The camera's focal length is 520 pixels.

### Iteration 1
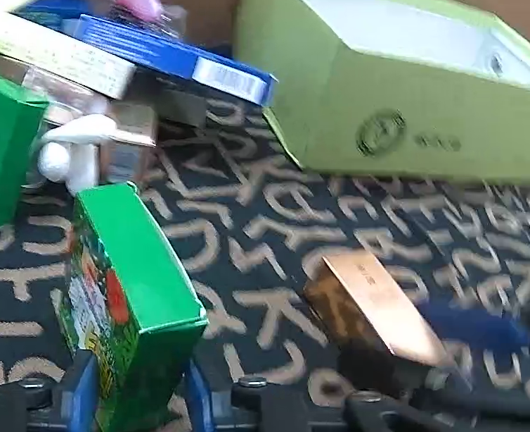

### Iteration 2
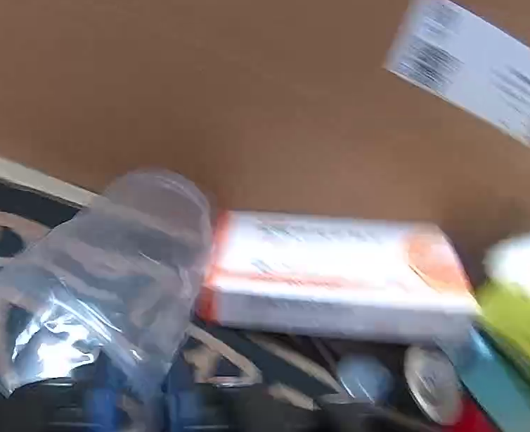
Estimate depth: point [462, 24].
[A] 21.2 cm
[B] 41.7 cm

[A]

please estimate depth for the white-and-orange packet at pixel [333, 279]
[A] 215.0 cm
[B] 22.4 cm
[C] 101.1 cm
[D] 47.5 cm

[B]

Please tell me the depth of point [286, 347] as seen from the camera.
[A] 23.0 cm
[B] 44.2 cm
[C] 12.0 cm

[A]

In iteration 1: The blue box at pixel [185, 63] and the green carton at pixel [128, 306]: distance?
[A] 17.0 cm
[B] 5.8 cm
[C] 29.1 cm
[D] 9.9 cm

[A]

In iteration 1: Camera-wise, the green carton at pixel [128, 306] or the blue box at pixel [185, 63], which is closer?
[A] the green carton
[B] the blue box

[A]

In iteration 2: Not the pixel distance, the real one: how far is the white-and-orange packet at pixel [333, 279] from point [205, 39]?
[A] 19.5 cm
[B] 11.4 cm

[B]

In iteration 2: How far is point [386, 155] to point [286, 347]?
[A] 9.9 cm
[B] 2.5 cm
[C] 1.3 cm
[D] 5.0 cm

[A]

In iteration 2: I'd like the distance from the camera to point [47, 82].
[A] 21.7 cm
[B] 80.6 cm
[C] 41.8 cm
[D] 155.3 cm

[A]

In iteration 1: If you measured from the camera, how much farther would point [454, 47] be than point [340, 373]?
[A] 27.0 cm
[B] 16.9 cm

[A]

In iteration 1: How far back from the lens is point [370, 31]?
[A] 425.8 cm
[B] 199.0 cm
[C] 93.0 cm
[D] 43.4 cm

[D]

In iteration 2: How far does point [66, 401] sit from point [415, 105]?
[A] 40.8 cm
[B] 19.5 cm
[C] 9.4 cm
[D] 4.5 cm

[B]

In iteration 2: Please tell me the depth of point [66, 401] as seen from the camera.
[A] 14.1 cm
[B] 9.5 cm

[B]

